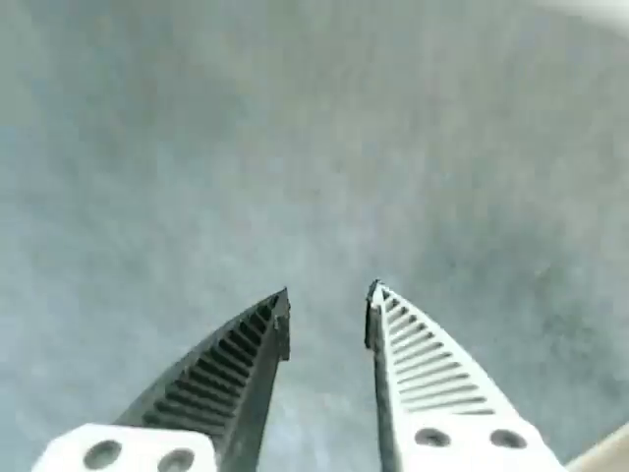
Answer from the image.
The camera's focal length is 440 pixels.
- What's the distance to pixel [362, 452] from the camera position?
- About 248mm.
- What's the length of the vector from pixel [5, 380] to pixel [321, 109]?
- Around 248mm, point to point.
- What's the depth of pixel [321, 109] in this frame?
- Pixel [321, 109] sits about 272mm away.
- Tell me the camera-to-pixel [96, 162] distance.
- Its depth is about 273mm.
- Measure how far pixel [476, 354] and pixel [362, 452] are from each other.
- My estimate is 85mm.
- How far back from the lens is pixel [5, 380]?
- I'd estimate 262mm.
